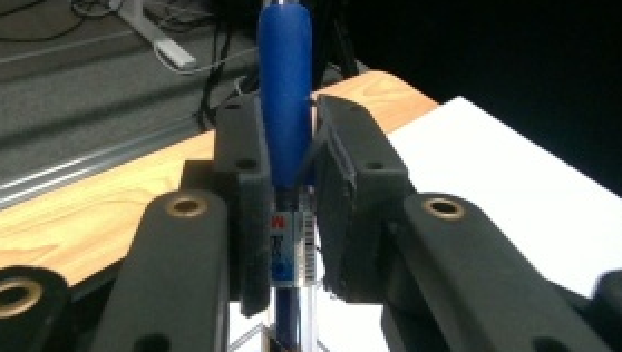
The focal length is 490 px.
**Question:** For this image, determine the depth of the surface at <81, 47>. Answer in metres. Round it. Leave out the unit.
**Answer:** 1.55

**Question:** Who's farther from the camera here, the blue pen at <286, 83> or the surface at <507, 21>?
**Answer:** surface at <507, 21>

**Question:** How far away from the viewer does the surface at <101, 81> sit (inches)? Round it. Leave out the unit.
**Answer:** 57

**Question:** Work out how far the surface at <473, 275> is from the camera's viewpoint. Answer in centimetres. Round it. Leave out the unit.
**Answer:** 7

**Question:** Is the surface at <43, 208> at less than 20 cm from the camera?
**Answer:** no

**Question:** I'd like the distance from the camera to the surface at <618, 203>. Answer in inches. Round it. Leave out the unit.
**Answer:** 18

